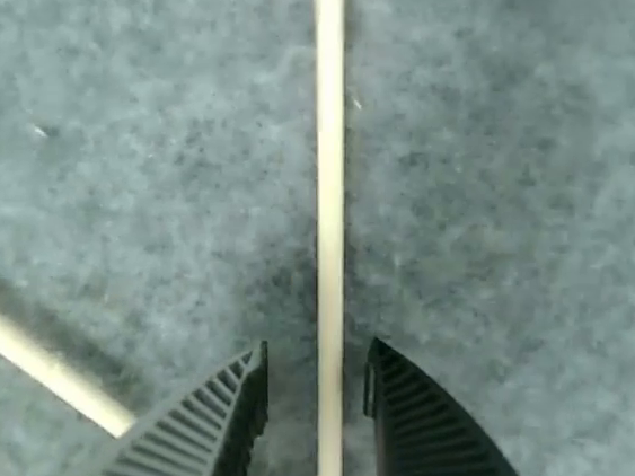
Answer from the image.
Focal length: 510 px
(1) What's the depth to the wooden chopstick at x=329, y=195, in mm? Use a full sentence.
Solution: The wooden chopstick at x=329, y=195 appears at a camera distance of 118 mm.
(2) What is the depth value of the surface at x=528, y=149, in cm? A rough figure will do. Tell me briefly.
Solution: The surface at x=528, y=149 is at a depth of 12 cm.
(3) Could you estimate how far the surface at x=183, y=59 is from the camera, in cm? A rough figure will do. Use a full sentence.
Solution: In this image, the depth of the surface at x=183, y=59 is roughly 11 cm.
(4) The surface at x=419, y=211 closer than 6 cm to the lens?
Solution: no
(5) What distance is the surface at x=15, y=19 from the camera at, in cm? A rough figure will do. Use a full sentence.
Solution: The surface at x=15, y=19 appears at a camera distance of 10 cm.
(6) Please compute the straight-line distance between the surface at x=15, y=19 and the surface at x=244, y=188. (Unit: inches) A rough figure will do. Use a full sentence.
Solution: In the real scene, the surface at x=15, y=19 and the surface at x=244, y=188 are separated by 2 in, point to point.
